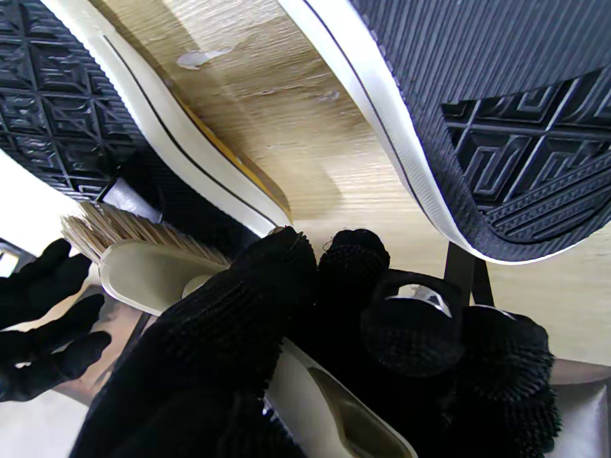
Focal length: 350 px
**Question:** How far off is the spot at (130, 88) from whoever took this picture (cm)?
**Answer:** Close to 15.3 centimetres.

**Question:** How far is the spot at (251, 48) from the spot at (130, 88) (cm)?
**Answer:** The distance is about 5.7 centimetres.

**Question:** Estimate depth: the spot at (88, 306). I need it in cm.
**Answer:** About 24.3 centimetres from the camera.

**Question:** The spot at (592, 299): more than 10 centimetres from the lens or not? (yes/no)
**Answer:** Yes

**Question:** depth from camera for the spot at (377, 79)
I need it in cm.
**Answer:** Approximately 8.0 centimetres.

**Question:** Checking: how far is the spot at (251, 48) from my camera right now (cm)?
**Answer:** 16.2 centimetres.

